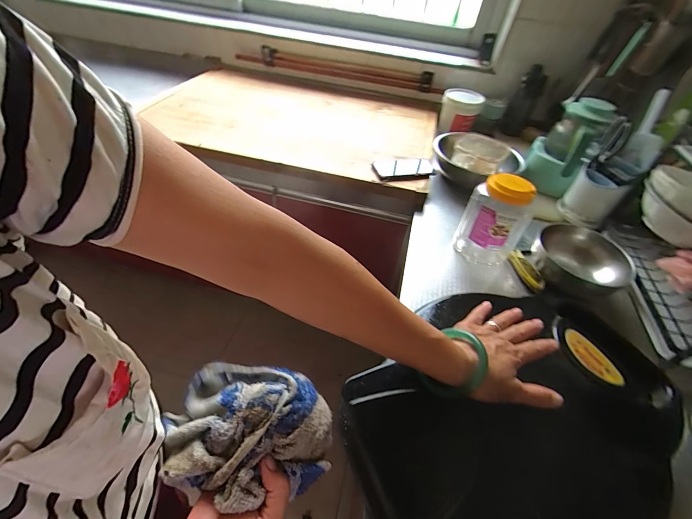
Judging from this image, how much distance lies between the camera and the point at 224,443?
12.17 inches

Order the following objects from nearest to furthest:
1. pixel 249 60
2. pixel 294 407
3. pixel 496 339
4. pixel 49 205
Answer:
1. pixel 49 205
2. pixel 294 407
3. pixel 496 339
4. pixel 249 60

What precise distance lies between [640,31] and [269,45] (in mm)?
1096

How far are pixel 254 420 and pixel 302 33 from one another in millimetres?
1305

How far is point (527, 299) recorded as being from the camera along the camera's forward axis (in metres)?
0.48

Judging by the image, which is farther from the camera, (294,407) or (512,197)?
(512,197)

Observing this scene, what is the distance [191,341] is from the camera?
130.9cm

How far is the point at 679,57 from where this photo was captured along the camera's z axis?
753mm

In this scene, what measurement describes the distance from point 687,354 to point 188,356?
142.6 cm

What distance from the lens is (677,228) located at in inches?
22.02

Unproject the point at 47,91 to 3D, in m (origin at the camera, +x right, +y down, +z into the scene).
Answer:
(-0.133, -0.075, 0.142)

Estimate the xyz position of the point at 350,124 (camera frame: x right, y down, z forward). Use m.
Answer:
(0.014, -0.476, 1.120)

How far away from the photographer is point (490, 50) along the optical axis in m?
1.08

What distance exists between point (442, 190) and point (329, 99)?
56.9 cm

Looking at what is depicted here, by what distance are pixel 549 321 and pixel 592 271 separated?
0.28 meters

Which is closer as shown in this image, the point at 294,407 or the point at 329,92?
the point at 294,407

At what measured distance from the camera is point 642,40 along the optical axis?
766mm

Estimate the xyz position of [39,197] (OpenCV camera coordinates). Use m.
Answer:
(-0.145, -0.029, 0.150)

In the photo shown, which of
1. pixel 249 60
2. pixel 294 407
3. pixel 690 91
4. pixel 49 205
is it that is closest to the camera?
pixel 49 205

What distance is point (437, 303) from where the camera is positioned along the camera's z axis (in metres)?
0.45

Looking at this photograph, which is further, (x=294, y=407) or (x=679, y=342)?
(x=679, y=342)

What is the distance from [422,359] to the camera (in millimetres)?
316

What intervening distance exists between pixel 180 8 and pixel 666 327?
1.60m
